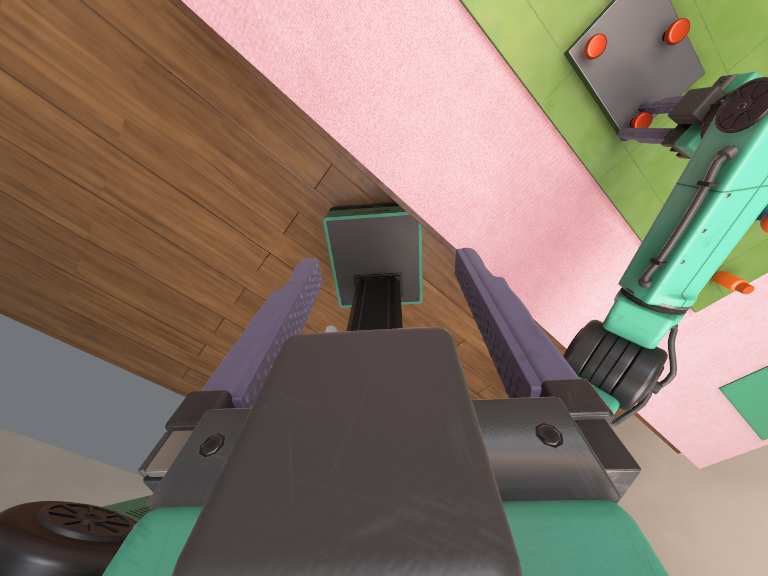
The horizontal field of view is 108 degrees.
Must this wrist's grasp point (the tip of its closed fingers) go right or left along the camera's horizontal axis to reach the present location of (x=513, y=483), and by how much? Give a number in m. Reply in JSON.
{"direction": "right", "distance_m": 0.020}

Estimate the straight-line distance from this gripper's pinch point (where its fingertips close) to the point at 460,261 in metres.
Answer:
0.04

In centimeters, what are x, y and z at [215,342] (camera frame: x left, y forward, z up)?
(107.3, 176.9, -34.7)

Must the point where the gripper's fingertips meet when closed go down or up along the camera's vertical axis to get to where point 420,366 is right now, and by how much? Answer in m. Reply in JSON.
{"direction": "down", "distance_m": 0.025}

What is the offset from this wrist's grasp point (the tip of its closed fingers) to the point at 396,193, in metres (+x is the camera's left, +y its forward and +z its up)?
(-0.022, 0.367, 0.169)

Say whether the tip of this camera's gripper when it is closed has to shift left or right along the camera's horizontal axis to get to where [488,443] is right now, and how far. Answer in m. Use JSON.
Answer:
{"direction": "right", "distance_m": 0.018}

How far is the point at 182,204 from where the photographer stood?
1.33 meters

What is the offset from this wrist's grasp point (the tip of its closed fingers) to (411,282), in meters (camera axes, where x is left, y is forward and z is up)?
(-0.121, 1.075, 0.011)

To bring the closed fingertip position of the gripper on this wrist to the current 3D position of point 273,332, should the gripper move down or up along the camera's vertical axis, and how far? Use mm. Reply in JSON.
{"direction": "down", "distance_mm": 30}

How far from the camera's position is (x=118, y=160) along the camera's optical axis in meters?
1.24

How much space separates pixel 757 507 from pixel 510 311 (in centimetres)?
252.7

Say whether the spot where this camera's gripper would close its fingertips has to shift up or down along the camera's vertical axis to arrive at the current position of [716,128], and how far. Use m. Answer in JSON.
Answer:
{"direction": "up", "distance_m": 0.136}

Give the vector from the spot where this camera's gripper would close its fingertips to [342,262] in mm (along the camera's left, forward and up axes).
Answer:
(181, 1031, 97)

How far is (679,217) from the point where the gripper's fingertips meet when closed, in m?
0.33

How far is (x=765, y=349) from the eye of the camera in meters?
0.71

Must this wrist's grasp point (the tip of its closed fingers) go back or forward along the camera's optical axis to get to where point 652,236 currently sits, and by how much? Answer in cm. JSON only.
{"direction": "forward", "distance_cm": 14.5}

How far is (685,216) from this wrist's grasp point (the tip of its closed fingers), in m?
0.32

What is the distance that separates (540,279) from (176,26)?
148.8 cm

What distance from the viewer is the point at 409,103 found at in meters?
0.46

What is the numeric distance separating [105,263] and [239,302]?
70.7 cm
